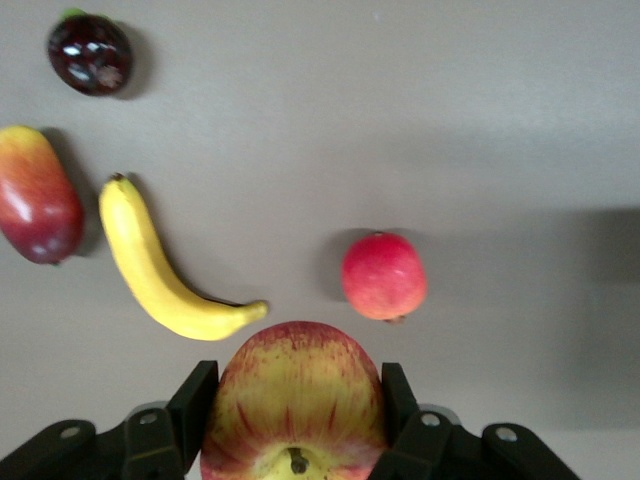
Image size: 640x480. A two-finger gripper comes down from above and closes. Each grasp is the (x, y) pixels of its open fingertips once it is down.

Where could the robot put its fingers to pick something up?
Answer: [[334, 292], [427, 256]]

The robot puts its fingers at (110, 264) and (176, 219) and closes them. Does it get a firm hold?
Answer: Yes

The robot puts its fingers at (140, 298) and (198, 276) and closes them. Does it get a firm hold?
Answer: Yes

